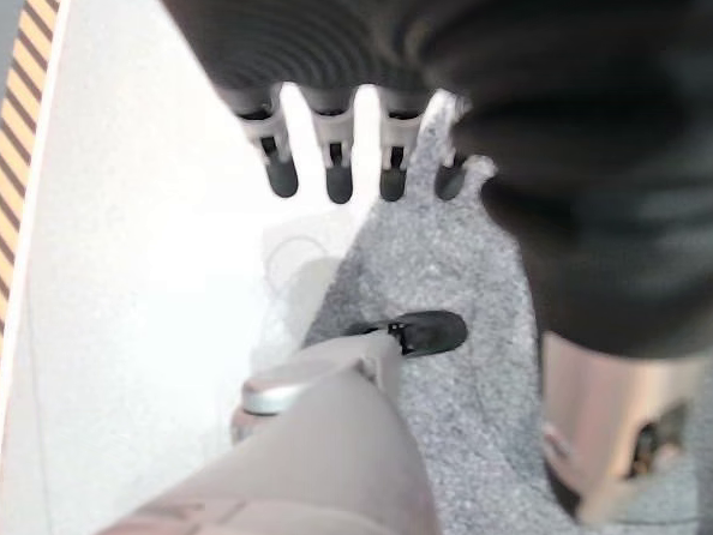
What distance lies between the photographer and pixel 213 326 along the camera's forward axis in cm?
66.4

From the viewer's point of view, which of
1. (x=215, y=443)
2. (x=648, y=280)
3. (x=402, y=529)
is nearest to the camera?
(x=648, y=280)

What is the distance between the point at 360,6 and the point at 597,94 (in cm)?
5.4

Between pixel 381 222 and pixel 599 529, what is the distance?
0.592m

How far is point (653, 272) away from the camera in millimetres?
78

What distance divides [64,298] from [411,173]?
661 mm

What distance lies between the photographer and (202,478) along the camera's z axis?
0.136m

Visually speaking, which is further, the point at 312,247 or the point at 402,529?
the point at 312,247

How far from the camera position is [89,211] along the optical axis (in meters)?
0.718

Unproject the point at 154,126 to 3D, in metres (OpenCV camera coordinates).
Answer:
(-0.372, -0.259, 0.725)

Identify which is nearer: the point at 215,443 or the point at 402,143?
the point at 402,143

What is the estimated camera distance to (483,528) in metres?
0.569

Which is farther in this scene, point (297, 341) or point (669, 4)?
point (297, 341)

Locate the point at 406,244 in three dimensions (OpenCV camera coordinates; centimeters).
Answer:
(8.5, -3.9, 64.0)

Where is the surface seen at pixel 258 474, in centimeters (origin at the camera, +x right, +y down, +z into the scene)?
(-3.6, 7.7, 13.9)

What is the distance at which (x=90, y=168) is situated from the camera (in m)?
0.729

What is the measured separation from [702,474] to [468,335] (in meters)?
0.415

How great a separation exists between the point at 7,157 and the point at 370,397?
902 mm

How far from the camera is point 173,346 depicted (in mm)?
668

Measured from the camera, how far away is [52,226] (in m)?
0.722

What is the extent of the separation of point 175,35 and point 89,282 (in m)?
0.487

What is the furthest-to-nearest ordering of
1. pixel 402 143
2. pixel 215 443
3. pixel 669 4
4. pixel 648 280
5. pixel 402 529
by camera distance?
pixel 215 443, pixel 402 143, pixel 402 529, pixel 648 280, pixel 669 4

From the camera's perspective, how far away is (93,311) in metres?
0.693
